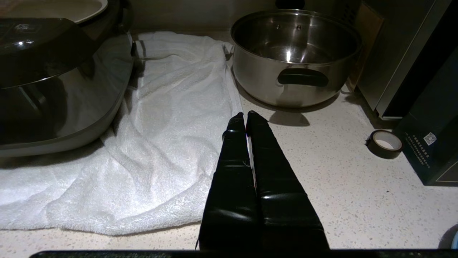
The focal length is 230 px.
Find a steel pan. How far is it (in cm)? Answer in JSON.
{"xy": [295, 53], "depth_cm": 57.2}
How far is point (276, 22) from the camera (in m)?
0.561
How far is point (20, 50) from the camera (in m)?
0.248
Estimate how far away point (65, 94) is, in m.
0.294
